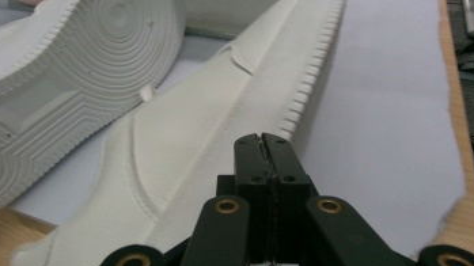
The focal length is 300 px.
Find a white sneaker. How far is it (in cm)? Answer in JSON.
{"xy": [48, 76], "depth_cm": 21.0}
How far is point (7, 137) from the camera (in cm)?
20.1
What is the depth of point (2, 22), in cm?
41.0
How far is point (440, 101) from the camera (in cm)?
25.3
